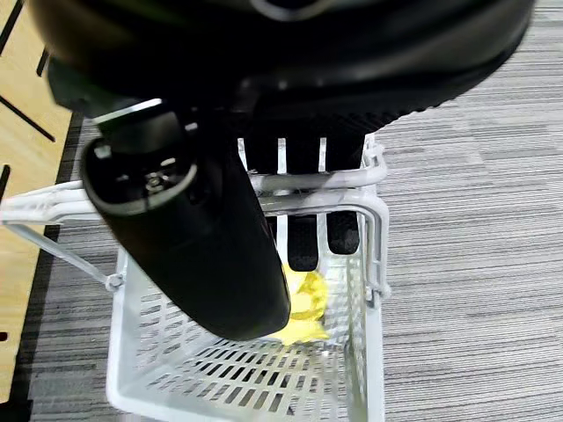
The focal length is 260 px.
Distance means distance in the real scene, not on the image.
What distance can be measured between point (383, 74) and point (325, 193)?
0.073m

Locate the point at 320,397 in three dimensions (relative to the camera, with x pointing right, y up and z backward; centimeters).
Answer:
(4.2, -18.9, -28.2)

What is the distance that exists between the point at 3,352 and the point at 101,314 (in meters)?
0.166

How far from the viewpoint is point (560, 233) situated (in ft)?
2.098

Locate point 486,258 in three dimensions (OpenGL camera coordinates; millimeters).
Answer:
(479, -90, -621)

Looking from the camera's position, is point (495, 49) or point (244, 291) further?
point (244, 291)

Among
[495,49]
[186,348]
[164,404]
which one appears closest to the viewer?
[495,49]

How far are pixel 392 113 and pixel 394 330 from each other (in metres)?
0.609

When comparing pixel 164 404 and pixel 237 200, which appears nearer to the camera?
pixel 237 200

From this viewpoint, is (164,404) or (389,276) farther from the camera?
(389,276)

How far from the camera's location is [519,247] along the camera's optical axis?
630 mm

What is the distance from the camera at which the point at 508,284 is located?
0.596 m

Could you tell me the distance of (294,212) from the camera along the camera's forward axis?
119 mm

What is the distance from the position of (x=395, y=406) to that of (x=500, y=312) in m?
0.308

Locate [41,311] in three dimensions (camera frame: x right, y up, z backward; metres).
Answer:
(-0.544, -0.208, -0.599)

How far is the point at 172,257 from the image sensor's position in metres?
0.062

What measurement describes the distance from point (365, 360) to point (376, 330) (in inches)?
1.37

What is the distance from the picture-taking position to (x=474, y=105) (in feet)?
2.656

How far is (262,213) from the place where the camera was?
7.9 centimetres

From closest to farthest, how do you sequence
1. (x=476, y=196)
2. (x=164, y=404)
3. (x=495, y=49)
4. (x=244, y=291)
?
1. (x=495, y=49)
2. (x=244, y=291)
3. (x=164, y=404)
4. (x=476, y=196)

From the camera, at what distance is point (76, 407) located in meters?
0.532

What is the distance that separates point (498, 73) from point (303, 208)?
1129mm

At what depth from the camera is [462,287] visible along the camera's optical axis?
59.7 cm
